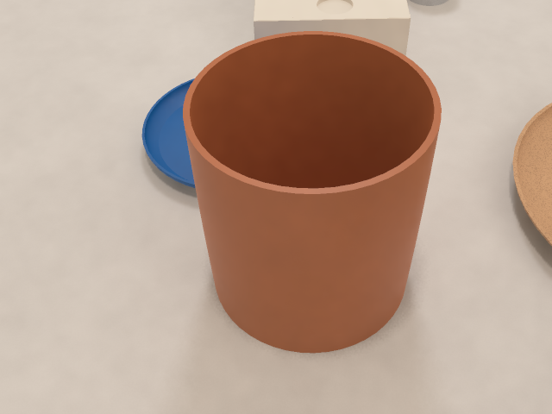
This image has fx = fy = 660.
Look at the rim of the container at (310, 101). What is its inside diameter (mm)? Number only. 129
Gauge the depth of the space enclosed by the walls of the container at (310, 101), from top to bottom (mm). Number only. 138
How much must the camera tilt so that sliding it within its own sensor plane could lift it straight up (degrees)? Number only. 47
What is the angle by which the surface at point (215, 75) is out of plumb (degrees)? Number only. 0
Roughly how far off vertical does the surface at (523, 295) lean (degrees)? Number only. 90
